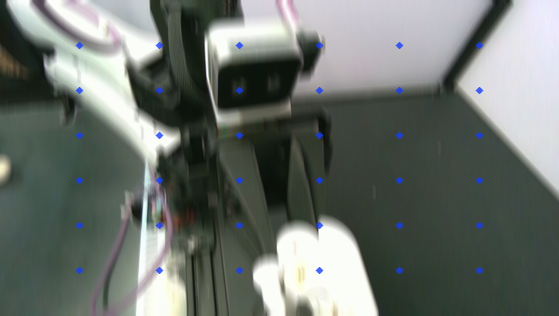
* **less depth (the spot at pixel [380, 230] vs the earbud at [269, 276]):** the earbud at [269, 276]
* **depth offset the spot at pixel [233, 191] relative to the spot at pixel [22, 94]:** -45.8 centimeters
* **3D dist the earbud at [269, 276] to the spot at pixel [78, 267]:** 44.8 centimeters
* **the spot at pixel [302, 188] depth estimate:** 16.8 centimeters
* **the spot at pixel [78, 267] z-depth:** 43.0 centimeters
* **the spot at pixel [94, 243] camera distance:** 45.5 centimeters
